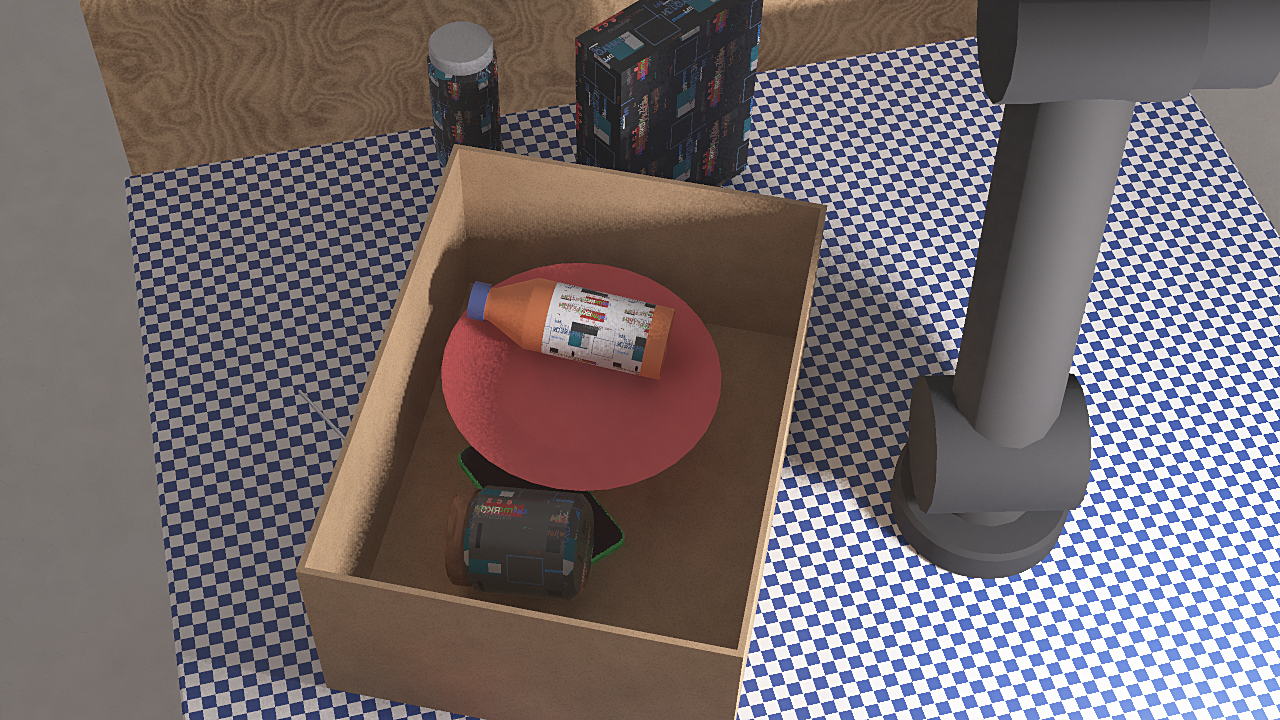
Prompt: Not the pixel distance, the real one: how far is the bottle @ (578, 324) from the jar @ (520, 542) in meters? Format: JSON
Response: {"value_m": 0.18}

Prompt: depth from camera for the jar @ (520, 542)
Answer in meters. Format: JSON
Response: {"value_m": 1.27}

Prompt: How much distance separates the camera from the spot at pixel (1231, 18) in meters? Format: JSON
Response: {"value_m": 1.09}

